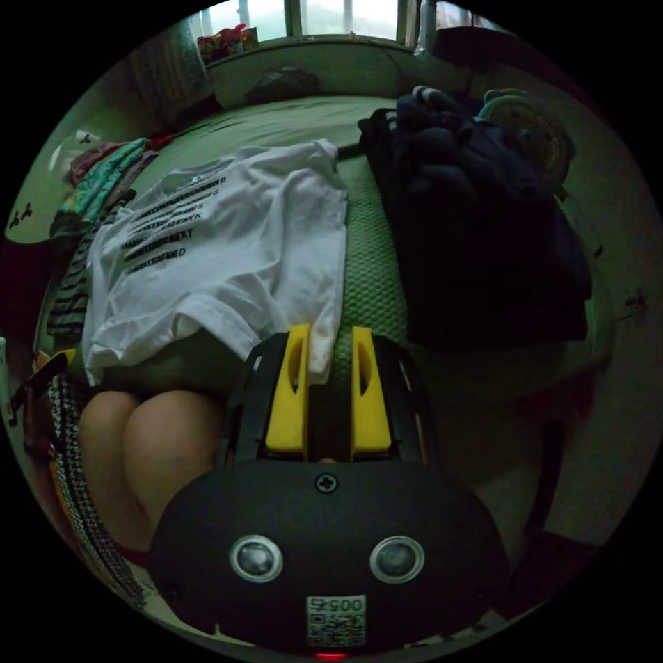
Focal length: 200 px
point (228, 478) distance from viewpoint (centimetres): 4
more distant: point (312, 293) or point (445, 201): point (312, 293)
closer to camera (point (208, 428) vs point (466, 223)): point (466, 223)
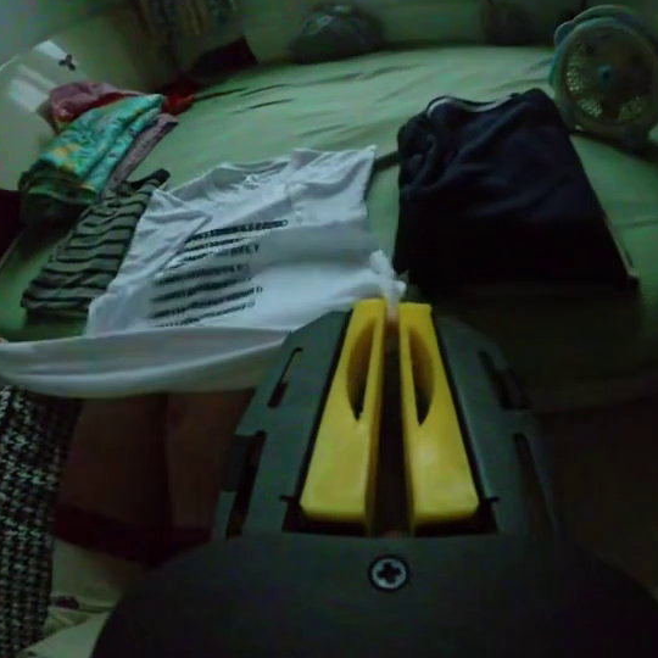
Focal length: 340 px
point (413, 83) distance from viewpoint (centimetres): 88
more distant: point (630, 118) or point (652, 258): point (630, 118)
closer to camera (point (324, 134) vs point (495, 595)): point (495, 595)
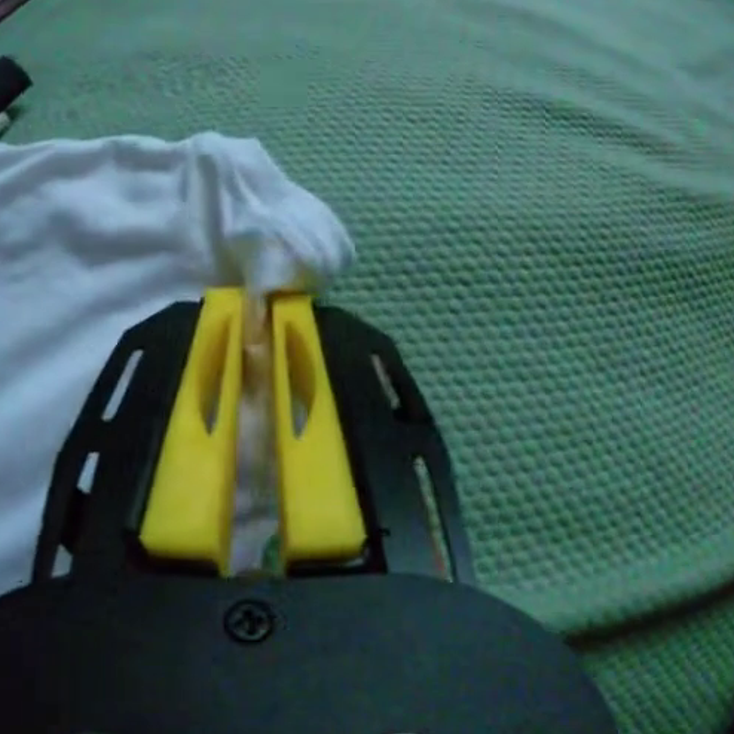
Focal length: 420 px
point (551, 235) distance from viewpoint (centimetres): 20
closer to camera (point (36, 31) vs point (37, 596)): point (37, 596)
